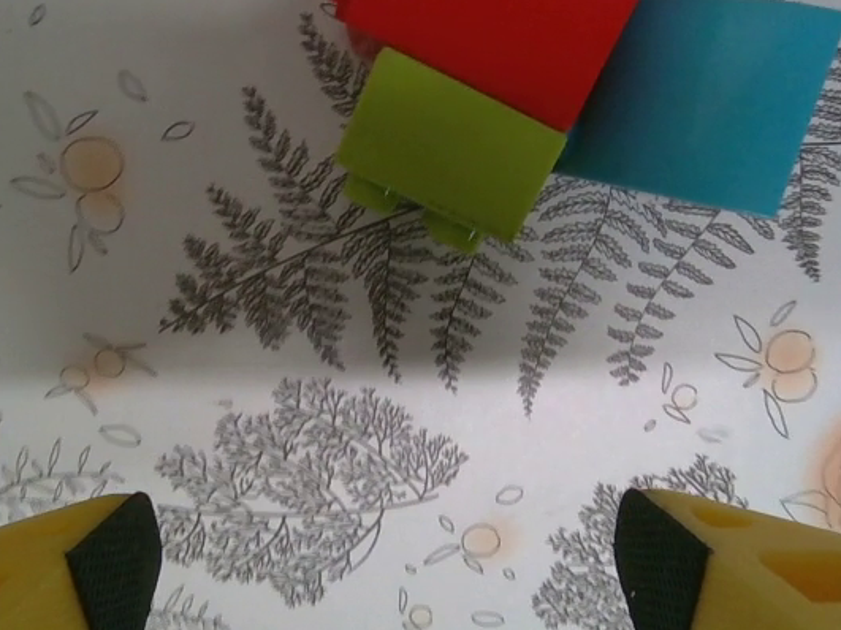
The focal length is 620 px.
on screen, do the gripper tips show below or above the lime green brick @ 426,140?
below

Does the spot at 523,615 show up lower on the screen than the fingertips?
yes

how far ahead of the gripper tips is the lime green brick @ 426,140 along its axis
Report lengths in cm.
2.6 centimeters

